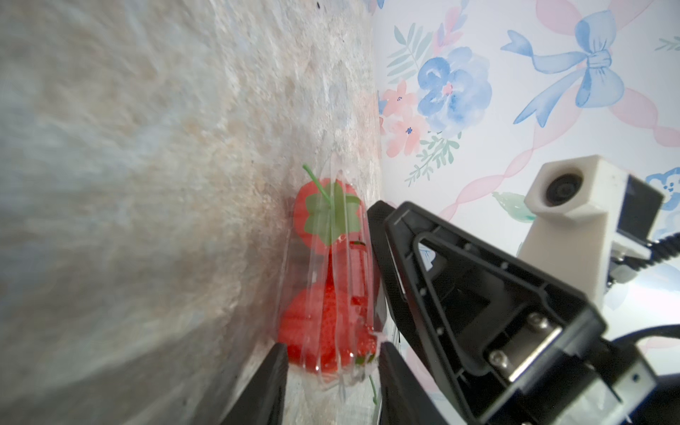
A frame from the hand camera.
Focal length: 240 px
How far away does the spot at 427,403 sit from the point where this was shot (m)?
The z-distance from the camera to the spot at 427,403 is 0.063 metres.
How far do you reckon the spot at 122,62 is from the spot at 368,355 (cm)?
The estimated distance from the spot at 368,355 to the spot at 122,62 is 12.2 centimetres.
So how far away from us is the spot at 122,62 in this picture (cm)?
Measured from the camera, the spot at 122,62 is 6.1 centimetres away.
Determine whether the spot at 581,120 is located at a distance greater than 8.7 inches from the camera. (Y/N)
Y
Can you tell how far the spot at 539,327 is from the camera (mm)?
Looking through the camera, the spot at 539,327 is about 93 millimetres away.
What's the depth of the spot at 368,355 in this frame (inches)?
The spot at 368,355 has a depth from the camera of 3.9 inches.
